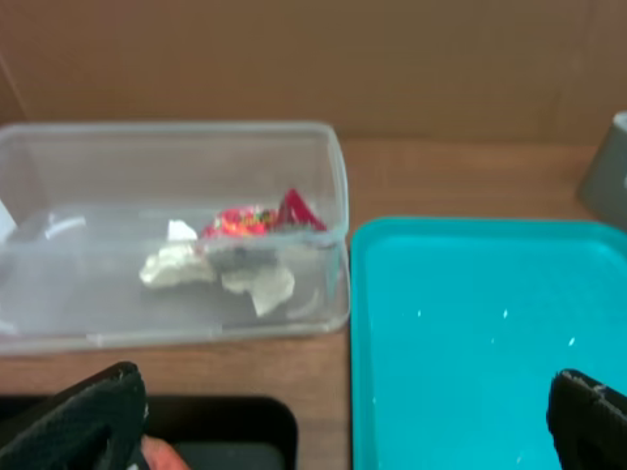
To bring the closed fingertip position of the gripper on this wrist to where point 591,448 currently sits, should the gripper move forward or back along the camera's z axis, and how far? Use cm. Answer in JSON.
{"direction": "back", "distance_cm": 1.8}

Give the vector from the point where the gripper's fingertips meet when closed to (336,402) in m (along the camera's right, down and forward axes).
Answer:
(0.010, 0.087, 0.209)

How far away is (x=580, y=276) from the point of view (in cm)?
39.5

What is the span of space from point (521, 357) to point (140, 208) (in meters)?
0.40

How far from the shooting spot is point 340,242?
0.955 ft

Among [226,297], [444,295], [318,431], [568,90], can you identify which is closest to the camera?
[318,431]

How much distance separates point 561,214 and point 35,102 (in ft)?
2.46

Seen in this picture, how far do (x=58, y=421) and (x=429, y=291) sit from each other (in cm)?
34.5

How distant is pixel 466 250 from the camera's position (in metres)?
0.43

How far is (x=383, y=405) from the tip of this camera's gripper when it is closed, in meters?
0.22

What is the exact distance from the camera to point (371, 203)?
50.3cm

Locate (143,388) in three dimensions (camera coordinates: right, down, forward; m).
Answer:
(-0.039, 0.035, 0.101)

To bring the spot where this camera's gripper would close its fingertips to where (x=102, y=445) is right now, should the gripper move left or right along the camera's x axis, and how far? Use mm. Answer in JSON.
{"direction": "left", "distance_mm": 48}

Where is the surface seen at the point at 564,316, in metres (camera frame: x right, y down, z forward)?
(0.222, 0.072, 0.355)

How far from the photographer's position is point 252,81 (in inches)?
23.85

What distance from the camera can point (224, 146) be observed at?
430 mm

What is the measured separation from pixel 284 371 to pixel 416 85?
0.44 metres

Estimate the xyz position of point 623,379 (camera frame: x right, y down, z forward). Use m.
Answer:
(0.239, 0.111, 0.305)

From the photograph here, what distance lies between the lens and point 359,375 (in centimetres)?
30.6

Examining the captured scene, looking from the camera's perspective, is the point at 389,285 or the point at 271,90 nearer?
the point at 389,285

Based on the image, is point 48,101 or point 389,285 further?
point 48,101

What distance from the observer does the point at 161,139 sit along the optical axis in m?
0.43

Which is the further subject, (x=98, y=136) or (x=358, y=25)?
(x=358, y=25)

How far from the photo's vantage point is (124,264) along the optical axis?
292 millimetres

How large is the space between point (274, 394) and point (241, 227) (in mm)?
135

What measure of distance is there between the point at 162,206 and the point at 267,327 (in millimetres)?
207

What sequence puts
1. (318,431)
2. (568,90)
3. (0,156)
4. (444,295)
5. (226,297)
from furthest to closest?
1. (568,90)
2. (0,156)
3. (444,295)
4. (226,297)
5. (318,431)
